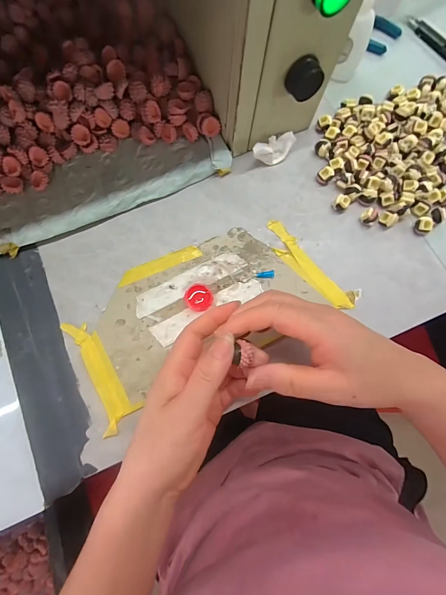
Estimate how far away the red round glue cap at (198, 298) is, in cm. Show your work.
Opposite edges: (183, 298), (213, 298)
Actual span ~ 3.0 cm
Span in pixels = 213 - 183 = 30 px
Focal length ~ 290 px
Distance from the camera = focal length * actual span / span in pixels = 290 * 3.0 / 30 = 29.0 cm
